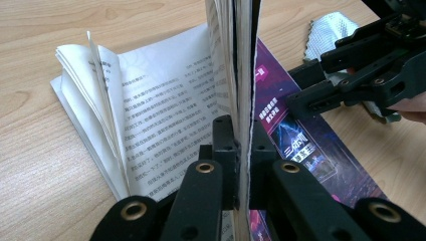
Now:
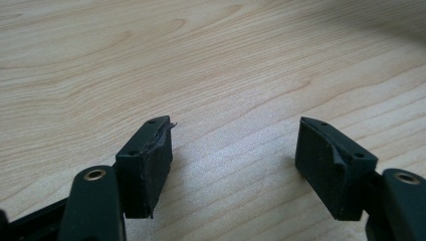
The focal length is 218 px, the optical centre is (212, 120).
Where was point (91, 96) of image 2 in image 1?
out of view
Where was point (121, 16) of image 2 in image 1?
out of view
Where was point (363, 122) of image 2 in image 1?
hidden
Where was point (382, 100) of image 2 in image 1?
hidden
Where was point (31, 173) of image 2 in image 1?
out of view
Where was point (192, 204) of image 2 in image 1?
out of view
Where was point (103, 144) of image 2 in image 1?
out of view
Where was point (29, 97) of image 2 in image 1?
out of view
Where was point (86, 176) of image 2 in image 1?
on the gripper
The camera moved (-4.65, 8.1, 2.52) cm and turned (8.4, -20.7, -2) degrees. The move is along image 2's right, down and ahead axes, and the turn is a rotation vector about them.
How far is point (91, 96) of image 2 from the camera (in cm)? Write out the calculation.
Match in image 1: out of view, so can't triangulate
Depth by eye: about 12.7 cm
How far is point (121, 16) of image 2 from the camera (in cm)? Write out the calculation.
Match in image 1: out of view, so can't triangulate
Depth by eye: about 17.2 cm
